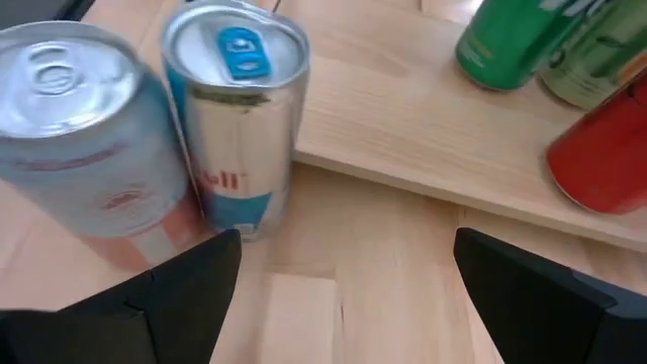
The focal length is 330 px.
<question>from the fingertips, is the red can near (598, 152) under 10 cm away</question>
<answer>No.</answer>
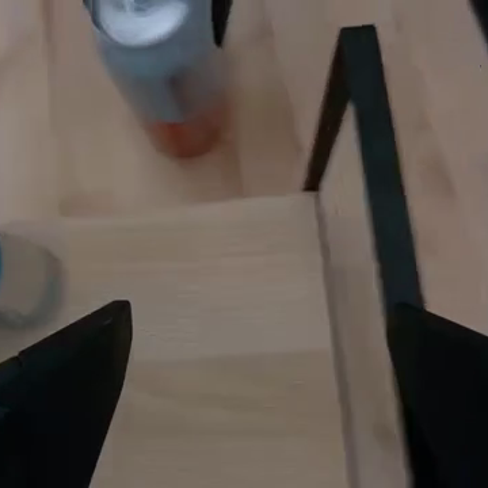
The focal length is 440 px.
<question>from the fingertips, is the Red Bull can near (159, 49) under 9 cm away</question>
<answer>No.</answer>
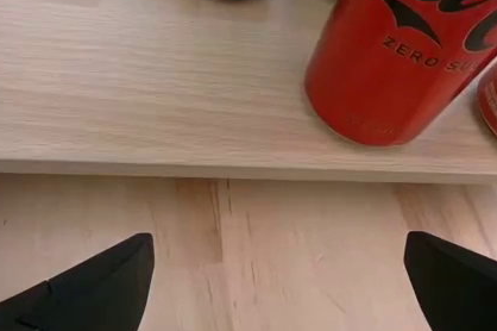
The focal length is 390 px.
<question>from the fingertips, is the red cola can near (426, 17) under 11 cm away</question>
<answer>Yes.</answer>
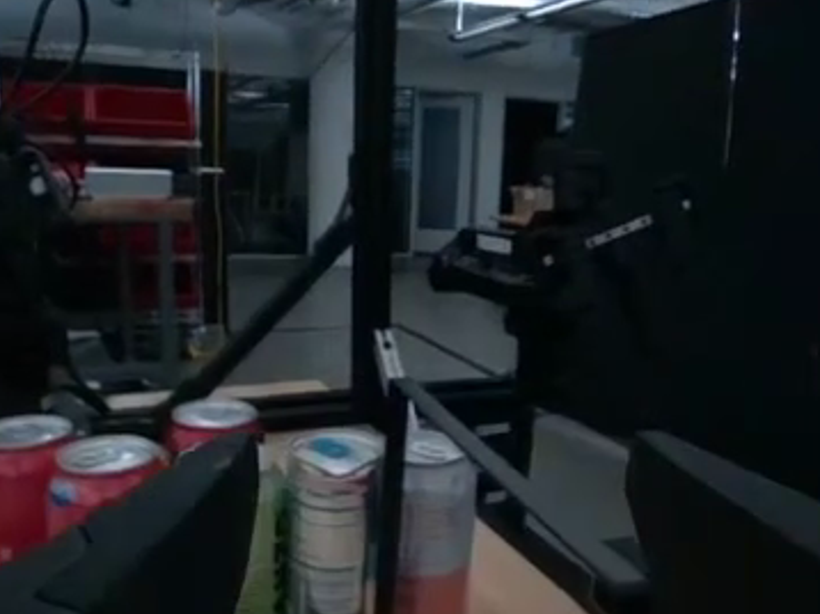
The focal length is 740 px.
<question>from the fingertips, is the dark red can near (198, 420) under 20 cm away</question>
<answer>No.</answer>
